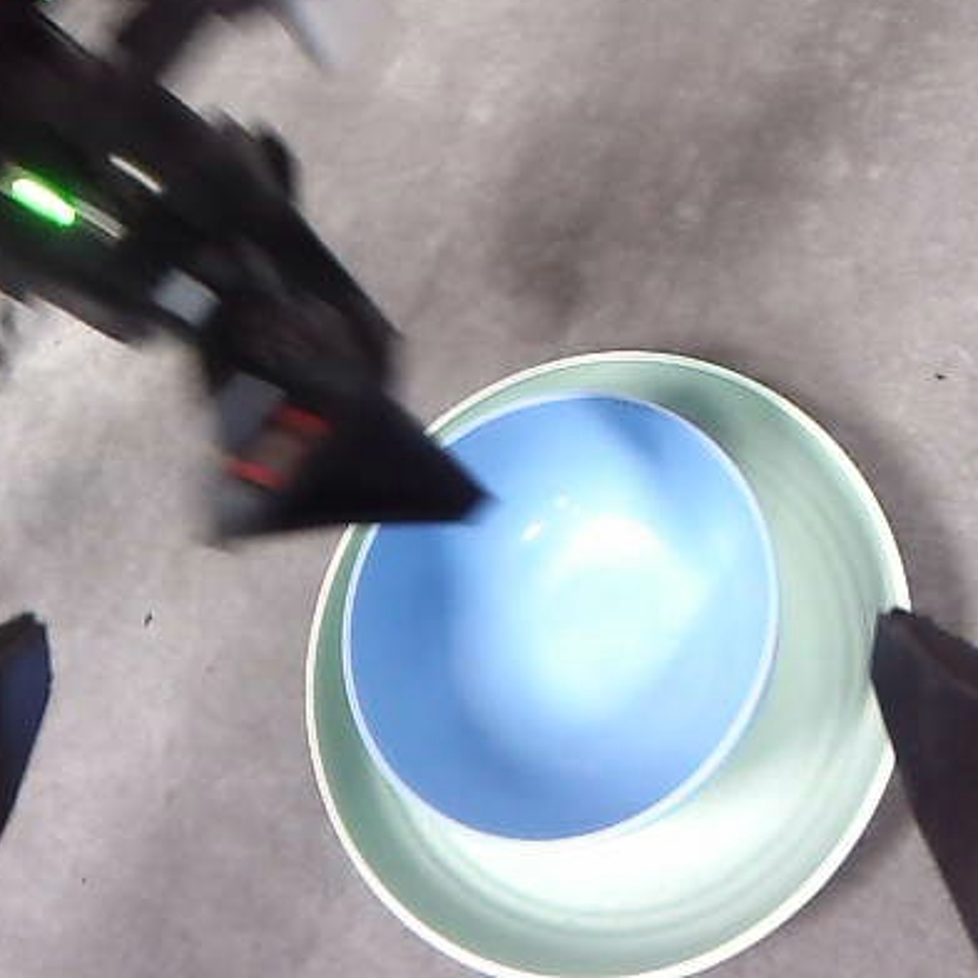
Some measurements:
What's the actual width across the blue bowl @ x=558, y=655? In metres, please. Tell me briefly.
roughly 0.133 meters
How far is the green plate @ x=665, y=897 from the blue bowl @ x=558, y=655? In metres, please. Tell me briefly.
0.081 meters
